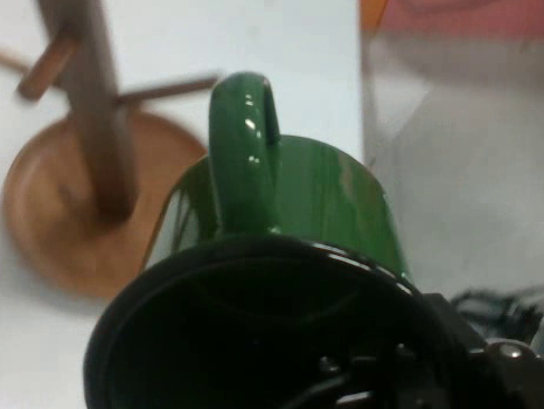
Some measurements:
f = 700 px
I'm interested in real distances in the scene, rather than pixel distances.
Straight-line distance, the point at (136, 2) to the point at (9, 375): 317 mm.
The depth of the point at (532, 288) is 1204 mm.
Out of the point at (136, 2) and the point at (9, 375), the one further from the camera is the point at (136, 2).
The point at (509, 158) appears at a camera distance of 1320 mm.
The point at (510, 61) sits 1429 mm from the camera.
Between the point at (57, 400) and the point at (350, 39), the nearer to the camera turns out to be the point at (57, 400).
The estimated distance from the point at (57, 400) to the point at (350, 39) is 374 mm.
